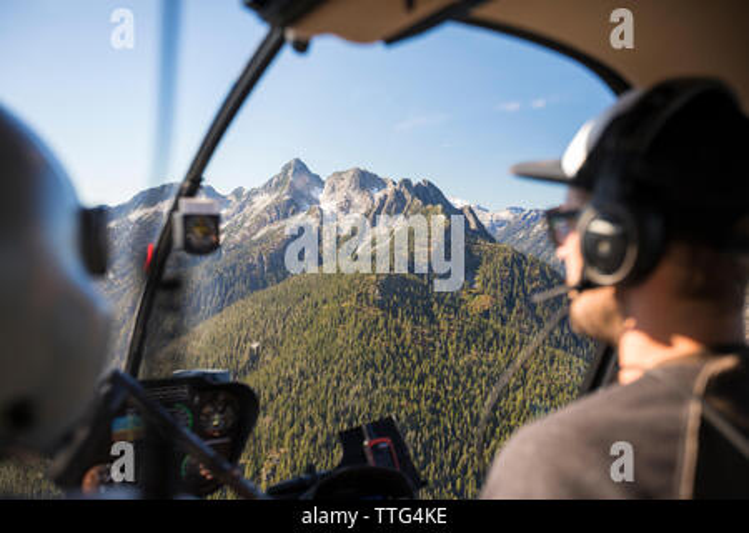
Question: Wider than 80 mm? I mean the pilot's headset at <639, 174>.
Answer: Yes

Question: Along the viewing direction, how far away is the pilot's headset at <639, 174> in millimeters?
Answer: 720 mm

Question: What's the camera depth reading for the headset ear cup at <608, 244> in millimeters?
Answer: 733 mm

